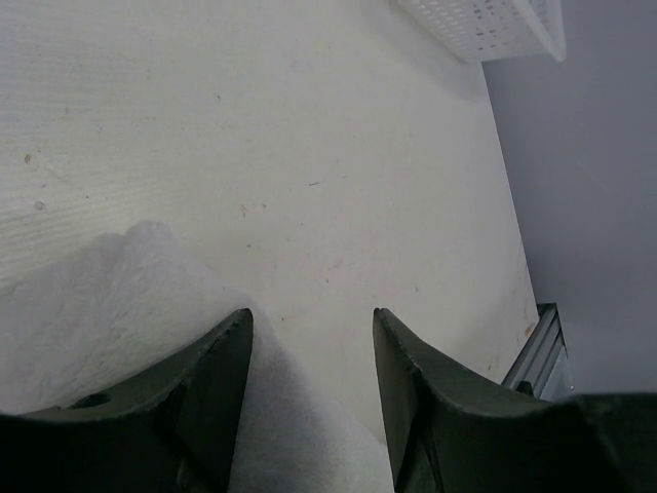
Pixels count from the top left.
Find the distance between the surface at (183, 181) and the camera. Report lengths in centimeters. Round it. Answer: About 20 cm.
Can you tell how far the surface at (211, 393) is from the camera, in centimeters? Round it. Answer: Maybe 10 cm.
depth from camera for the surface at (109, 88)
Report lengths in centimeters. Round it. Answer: About 18 cm from the camera.
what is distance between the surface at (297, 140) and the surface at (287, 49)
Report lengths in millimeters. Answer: About 63 mm, straight-line.
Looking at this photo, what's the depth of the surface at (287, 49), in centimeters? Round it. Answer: It's 27 cm away.
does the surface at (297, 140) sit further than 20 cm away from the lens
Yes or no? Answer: yes
